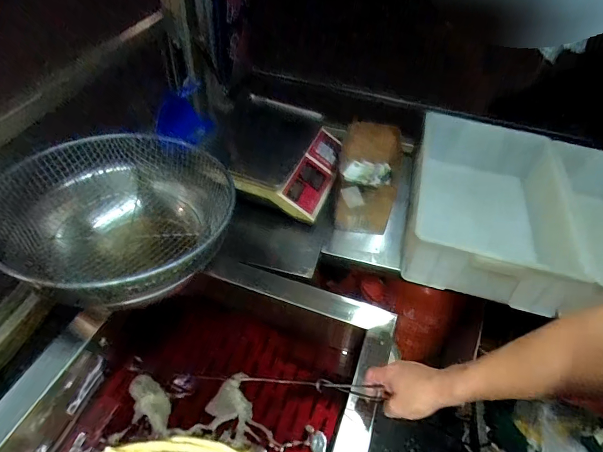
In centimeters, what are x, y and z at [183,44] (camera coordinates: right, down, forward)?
(-31.7, -49.6, 108.7)

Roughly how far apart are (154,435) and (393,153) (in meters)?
0.79

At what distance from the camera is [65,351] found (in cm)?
74.4

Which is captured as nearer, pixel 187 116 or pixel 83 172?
pixel 83 172

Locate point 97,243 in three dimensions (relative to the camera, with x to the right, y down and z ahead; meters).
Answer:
(-0.368, 0.032, 0.738)

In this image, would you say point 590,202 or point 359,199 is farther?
point 590,202

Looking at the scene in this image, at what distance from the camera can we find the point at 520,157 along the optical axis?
997 mm

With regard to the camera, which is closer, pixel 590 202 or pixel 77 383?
pixel 77 383

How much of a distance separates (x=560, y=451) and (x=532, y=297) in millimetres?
533

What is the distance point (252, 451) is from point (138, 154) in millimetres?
600

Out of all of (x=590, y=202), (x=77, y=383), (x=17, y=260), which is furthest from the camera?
(x=590, y=202)

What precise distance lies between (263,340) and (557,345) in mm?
547

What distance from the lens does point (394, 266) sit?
854mm

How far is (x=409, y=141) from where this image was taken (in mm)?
1113

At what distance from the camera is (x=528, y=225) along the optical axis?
3.489ft

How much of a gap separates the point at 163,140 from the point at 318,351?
53.2 centimetres

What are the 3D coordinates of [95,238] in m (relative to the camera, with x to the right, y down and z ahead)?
(-0.375, 0.022, 0.745)

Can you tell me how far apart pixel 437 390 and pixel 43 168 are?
2.503 feet

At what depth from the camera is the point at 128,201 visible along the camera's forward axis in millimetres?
821

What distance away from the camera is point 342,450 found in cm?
121.0

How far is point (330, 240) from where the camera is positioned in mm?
887

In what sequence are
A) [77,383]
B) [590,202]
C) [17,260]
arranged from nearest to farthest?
[17,260], [77,383], [590,202]

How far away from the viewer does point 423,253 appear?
2.554ft
